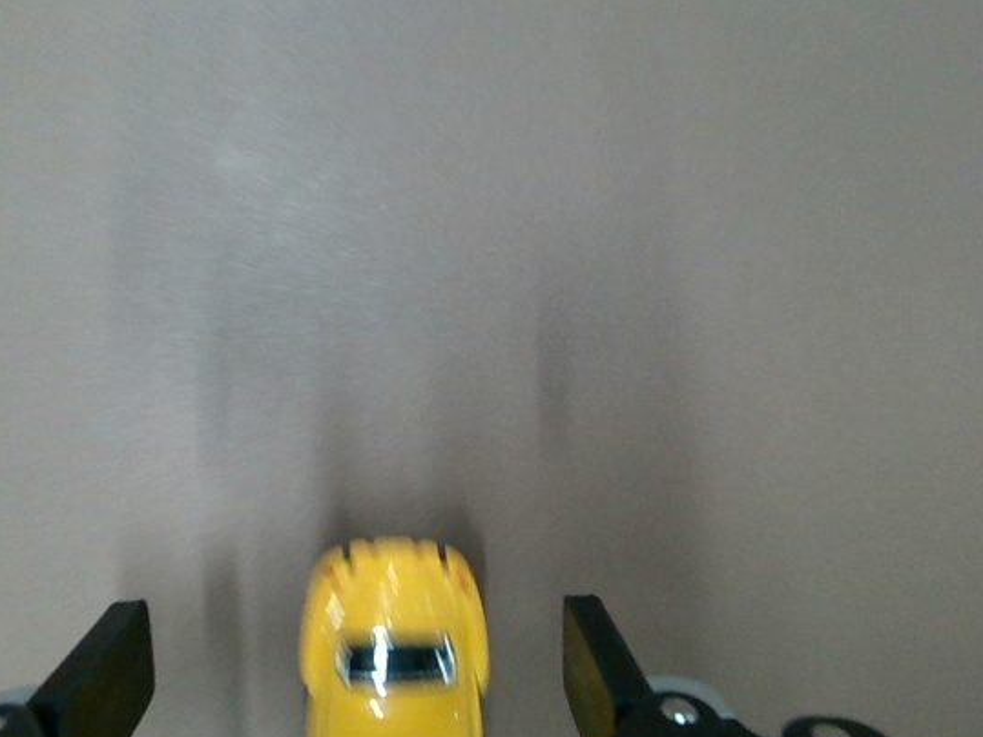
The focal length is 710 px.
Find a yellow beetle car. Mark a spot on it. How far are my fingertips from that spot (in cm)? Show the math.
Where the fingertips would meet: pixel (360, 608), depth ≈ 16.4 cm
Yellow beetle car: pixel (393, 663), depth ≈ 15.0 cm
Ahead = object depth - fingertip depth = 15.0 - 16.4 = -1.4 cm
Right of the fingertips ≈ 0.8 cm
Down from the fingertips ≈ 0.7 cm
Straight-line distance = √(ahead² + right² + down²) = √((-1.4)² + 0.8² + 0.7²) = 1.8 cm
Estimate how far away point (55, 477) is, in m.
0.191
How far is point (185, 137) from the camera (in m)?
0.196
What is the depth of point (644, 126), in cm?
20.0
